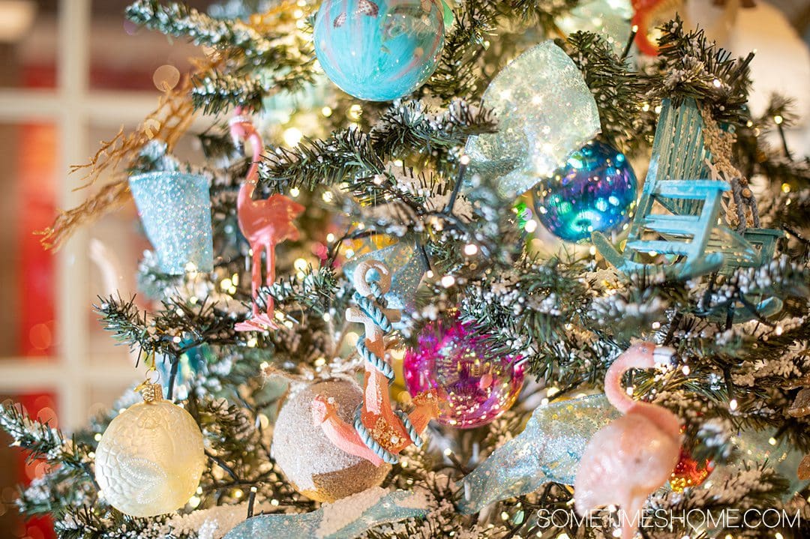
### How far is the blue adirondack rocking chair ornament seen at (687,212) from me, looking through this camera?
Options: 61 centimetres | 31 centimetres | 16 centimetres
61 centimetres

### Estimate depth: the pink flamingo ornament seen at (261,225).
Options: 36 centimetres | 121 centimetres | 66 centimetres | 222 centimetres
66 centimetres

### Let me know the depth of the sand dollar ornament seen at (151,456).
Options: 61 centimetres | 18 centimetres | 33 centimetres
61 centimetres

### Depth to the white rope anchor ornament seen at (379,373), please.
Options: 9 centimetres | 61 centimetres | 17 centimetres | 32 centimetres
61 centimetres

### Measure how far the pink flamingo ornament seen at (261,225) and the iridescent glitter ribbon seen at (538,451) are from each other.
Options: 23 centimetres | 39 centimetres | 66 centimetres | 13 centimetres
23 centimetres

